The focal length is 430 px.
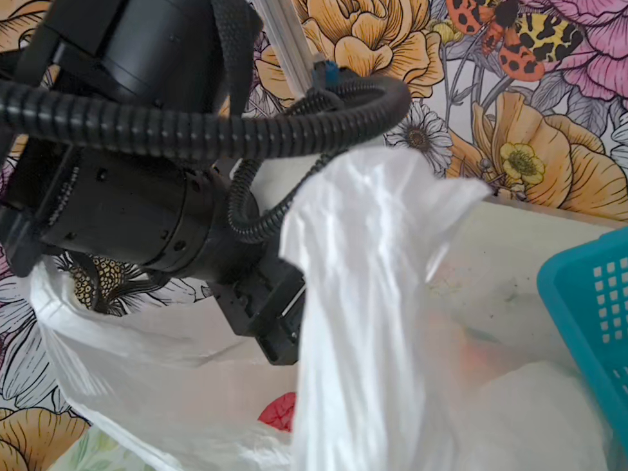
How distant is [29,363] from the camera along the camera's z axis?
0.595 metres

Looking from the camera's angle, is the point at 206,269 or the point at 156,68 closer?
the point at 156,68

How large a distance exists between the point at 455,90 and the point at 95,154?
1.627ft

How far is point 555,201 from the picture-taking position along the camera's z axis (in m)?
0.550

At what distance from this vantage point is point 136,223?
199mm

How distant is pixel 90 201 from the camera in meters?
0.182

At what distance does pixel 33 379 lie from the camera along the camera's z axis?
0.602 m

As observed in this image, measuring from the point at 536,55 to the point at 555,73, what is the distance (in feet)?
0.089

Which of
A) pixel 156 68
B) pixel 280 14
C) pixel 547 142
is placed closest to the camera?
pixel 156 68

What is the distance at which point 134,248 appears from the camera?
20.6 centimetres

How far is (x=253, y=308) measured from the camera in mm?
251

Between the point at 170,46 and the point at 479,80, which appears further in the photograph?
the point at 479,80

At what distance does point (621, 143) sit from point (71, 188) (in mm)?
505

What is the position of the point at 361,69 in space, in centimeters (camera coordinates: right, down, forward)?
(7.4, -23.3, 67.3)

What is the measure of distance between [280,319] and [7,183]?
0.461 ft

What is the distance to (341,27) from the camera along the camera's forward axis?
64.9 cm

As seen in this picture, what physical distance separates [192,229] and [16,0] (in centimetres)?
46.8

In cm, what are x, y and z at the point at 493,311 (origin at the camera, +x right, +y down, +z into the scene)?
(19.8, 8.0, 46.2)

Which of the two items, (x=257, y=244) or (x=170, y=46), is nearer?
(x=170, y=46)

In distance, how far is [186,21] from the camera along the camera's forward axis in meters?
0.174

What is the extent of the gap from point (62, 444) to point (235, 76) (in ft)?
2.204

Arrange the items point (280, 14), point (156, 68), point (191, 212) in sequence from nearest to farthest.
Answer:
point (156, 68)
point (191, 212)
point (280, 14)

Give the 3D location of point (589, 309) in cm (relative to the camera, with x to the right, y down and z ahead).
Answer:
(23.7, 6.1, 35.6)
